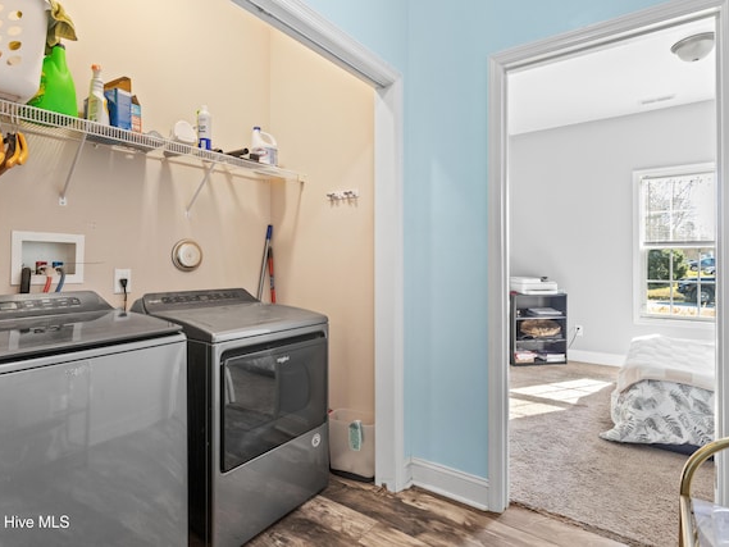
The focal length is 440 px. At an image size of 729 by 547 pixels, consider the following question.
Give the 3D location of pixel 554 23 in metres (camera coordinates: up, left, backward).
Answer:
(1.04, -0.79, -1.85)

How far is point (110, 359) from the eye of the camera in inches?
49.7

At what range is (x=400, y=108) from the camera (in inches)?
85.4

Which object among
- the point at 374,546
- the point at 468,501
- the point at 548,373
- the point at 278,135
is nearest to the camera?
the point at 374,546

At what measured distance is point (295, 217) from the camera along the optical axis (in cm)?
264

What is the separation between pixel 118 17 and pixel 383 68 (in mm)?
1196

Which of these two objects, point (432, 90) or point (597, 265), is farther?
point (597, 265)

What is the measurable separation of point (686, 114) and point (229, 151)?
452 cm

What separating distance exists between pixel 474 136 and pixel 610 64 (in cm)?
230

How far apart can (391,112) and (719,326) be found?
158cm

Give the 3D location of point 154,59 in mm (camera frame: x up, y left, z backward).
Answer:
(1018, 999, -2105)

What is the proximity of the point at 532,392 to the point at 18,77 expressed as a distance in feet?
13.0

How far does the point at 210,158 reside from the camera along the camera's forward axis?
2100 mm

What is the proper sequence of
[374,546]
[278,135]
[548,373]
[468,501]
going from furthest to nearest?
[548,373]
[278,135]
[468,501]
[374,546]

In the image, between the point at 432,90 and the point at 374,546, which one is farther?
the point at 432,90

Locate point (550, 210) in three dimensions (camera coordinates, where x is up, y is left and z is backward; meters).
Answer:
(0.75, -2.22, -5.32)

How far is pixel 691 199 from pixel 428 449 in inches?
163

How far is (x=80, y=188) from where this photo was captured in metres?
1.85

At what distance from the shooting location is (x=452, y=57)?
6.87 ft

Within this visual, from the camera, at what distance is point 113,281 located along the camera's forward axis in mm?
1955

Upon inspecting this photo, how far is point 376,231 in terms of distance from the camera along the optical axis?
2198 millimetres

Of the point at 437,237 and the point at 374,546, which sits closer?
the point at 374,546

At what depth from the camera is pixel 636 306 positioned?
15.6ft
